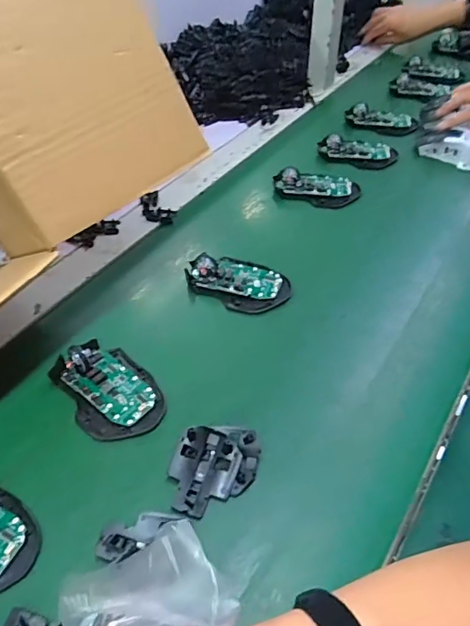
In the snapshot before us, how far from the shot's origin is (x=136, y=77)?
1.371ft

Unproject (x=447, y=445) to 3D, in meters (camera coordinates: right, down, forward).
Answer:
(0.178, 0.111, 0.408)

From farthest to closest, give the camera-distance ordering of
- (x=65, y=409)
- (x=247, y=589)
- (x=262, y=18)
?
(x=262, y=18)
(x=65, y=409)
(x=247, y=589)

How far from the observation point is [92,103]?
1.330 ft

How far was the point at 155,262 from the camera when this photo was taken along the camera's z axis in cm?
57.8

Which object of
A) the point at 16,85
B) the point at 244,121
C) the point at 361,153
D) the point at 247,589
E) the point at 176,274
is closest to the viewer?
the point at 247,589

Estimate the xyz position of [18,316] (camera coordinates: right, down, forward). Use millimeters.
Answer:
(-230, 4, 516)

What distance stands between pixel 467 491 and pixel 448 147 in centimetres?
51.9

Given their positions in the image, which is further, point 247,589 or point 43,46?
point 43,46

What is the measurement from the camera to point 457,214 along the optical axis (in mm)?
614

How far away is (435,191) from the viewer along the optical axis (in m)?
0.648

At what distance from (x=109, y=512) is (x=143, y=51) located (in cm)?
38.0

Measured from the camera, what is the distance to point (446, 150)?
70.8 centimetres

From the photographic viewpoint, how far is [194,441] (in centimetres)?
39.5

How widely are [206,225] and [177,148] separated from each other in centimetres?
18.0

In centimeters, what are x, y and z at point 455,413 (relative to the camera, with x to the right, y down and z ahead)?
(19.6, 8.9, 43.2)

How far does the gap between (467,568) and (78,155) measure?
40.0 cm

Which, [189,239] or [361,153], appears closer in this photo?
[189,239]

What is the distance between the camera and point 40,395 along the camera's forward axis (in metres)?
0.442

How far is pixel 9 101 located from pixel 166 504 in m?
0.330

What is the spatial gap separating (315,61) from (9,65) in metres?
0.646

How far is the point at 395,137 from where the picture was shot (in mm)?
763

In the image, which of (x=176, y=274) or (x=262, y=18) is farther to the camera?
(x=262, y=18)
